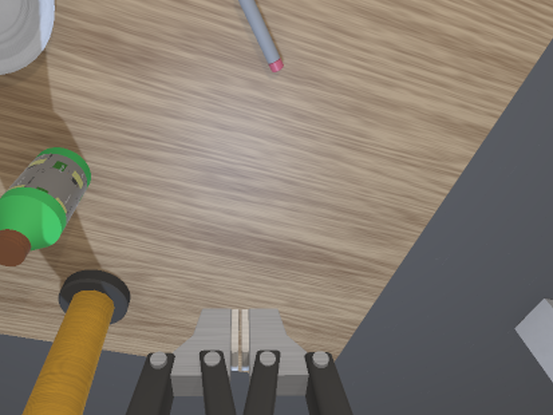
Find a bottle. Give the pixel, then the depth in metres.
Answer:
(38, 205), 0.344 metres

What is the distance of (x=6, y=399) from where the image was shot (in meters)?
1.765

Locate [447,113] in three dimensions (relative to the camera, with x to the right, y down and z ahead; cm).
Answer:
(17.9, -9.9, 44.2)

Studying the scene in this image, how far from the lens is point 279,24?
0.376m

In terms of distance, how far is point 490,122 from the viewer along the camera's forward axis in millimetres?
453

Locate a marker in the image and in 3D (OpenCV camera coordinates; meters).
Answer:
(256, 23), at (-0.019, -0.163, 0.361)

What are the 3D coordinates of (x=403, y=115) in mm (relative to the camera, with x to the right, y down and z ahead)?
(132, -96, 439)

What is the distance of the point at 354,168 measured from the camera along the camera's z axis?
1.537 ft

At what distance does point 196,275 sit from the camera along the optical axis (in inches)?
21.19

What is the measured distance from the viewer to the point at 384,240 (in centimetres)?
53.3

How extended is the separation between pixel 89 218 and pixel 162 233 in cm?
8.8

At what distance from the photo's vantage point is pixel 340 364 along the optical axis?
1.810 meters

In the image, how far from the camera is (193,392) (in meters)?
0.117
